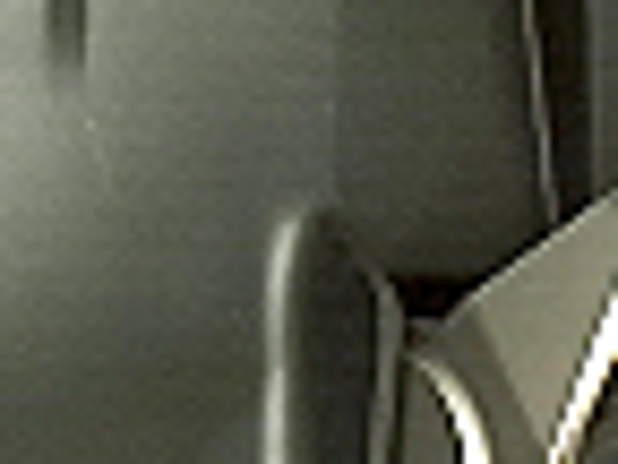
- Verify: the spot at (373,193) has smaller depth from the camera than the spot at (21,399).
[1] No
[2] Yes
- [1]
- Measure how far the spot at (210,399) and the spot at (399,107) are from each other.
[1] 0.37 m
[2] 0.20 m
- [2]
- Distance of the spot at (364,167) relative to the spot at (21,399)?
[1] 0.86 m
[2] 0.42 m
[3] 0.21 m
[4] 1.73 m
- [3]
- Please compute the straight-line distance between the spot at (124,176) and the spot at (373,193).
[1] 0.03 m
[2] 0.15 m
[3] 0.02 m
[4] 0.07 m
- [2]
